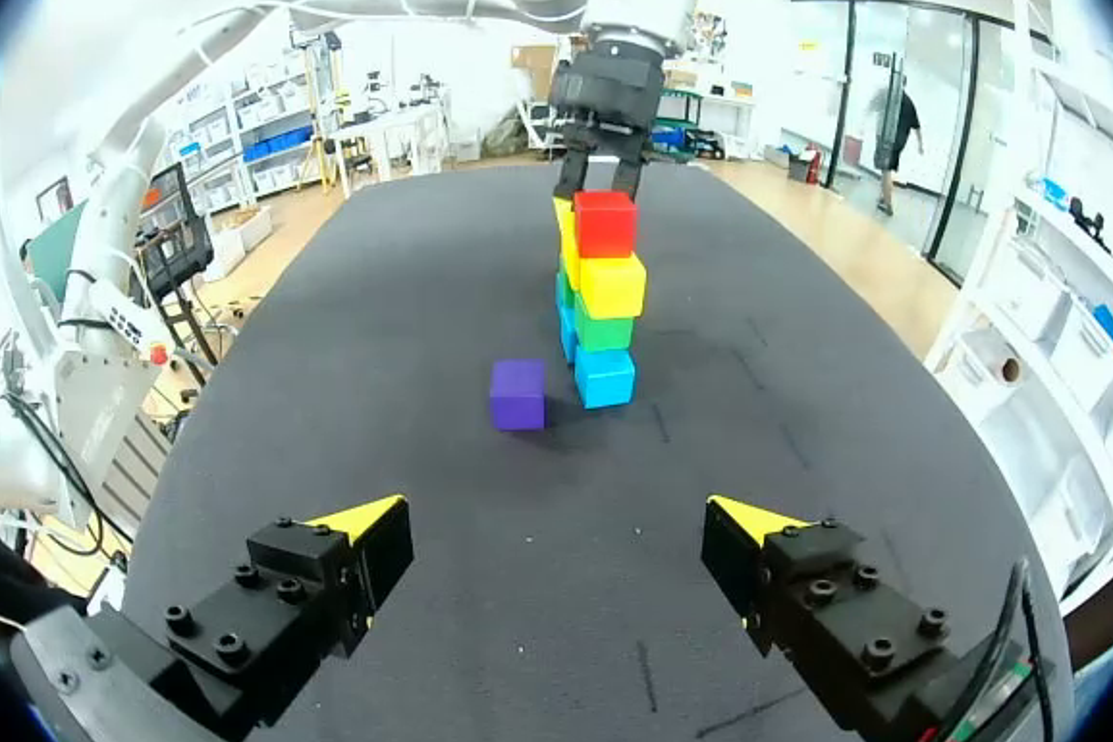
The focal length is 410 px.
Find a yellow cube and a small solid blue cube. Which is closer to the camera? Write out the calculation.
Yellow cube: pixel (612, 282), depth ~ 21.6 cm
Small solid blue cube: pixel (604, 372), depth ~ 24.1 cm
Comparison: 21.6 < 24.1
Closer to the camera: yellow cube
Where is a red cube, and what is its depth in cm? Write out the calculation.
Pixel: (604, 211)
Opposite edges: (577, 224), (635, 224)
Apparent size = 635 - 577 = 58 px
Real size ~ 3.1 cm
Distance = focal length * real size / apparent size = 410 * 3.1 / 58 = 21.9 cm
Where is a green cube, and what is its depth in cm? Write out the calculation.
Pixel: (595, 334)
Opposite edges: (577, 322), (633, 322)
Apparent size = 633 - 577 = 56 px
Real size ~ 3.3 cm
Distance = focal length * real size / apparent size = 410 * 3.3 / 56 = 24.2 cm
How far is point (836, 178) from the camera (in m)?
3.67
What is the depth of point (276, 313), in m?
0.34
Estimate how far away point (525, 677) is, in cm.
13.6
